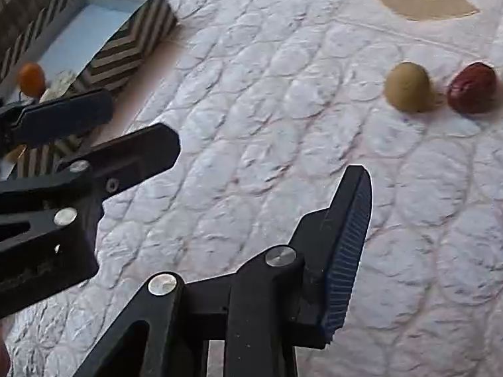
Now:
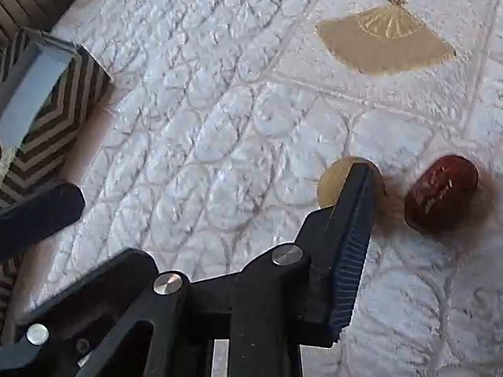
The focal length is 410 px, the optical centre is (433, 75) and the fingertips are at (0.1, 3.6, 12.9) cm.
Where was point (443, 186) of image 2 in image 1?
[475, 77]
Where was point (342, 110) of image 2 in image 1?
[397, 42]
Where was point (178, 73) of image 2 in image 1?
[251, 16]
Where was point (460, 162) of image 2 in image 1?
[483, 68]
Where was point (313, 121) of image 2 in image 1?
[374, 47]
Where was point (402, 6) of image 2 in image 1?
out of view
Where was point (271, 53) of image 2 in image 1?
[336, 5]
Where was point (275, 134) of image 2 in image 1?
[343, 56]
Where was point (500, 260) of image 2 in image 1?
out of view
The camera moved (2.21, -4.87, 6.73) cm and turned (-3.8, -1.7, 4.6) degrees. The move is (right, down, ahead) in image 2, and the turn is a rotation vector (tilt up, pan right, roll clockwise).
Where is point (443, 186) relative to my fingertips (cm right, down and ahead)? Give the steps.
In image 1: (475, 77)
Lens distortion: small
Corrected for the turn = (475, 77) rotated by (3.8, 1.7, -4.6) degrees = (486, 46)
Parallax in y = 46 - 186 = -140 px
Pixels from centre = 46 - 75 = -29 px
Depth = (focal length * move down - pixels from centre * move ahead) / parallax = (410 * (-4.87) - (-29) * 6.73) / (-140) = (-1996.7 - (-195.17)) / (-140) = -1801.53 / (-140) = 12.9 cm
Right of the camera = (x - centre x) * depth / focal length = (443 - 433) * 12.9 / 410 = 0.3 cm
Down from the camera = (y - centre y) * depth / focal length = (186 - 75) * 12.9 / 410 = 3.5 cm
Offset = (right, down, depth) - fingertips = (0.3, 3.5, 12.9) - (0.1, 3.6, 12.9) = (0.2, -0.1, 0.0) cm
Between the fingers? yes
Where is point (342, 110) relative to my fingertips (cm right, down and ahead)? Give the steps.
In image 1: (397, 42)
Lens distortion: small
Corrected for the turn = (397, 42) rotated by (3.8, 1.7, -4.6) degrees = (405, 17)
Parallax in y = 17 - 110 = -93 px
Pixels from centre = 17 - 75 = -58 px
Depth = (focal length * move down - pixels from centre * move ahead) / parallax = (410 * (-4.87) - (-58) * 6.73) / (-93) = (-1996.7 - (-390.34)) / (-93) = -1606.36 / (-93) = 17.3 cm
Right of the camera = (x - centre x) * depth / focal length = (342 - 433) * 17.3 / 410 = -3.8 cm
Down from the camera = (y - centre y) * depth / focal length = (110 - 75) * 17.3 / 410 = 1.5 cm
Offset = (right, down, depth) - fingertips = (-3.8, 1.5, 17.3) - (0.1, 3.6, 12.9) = (-3.9, -2.1, 4.4) cm
Between the fingers? no
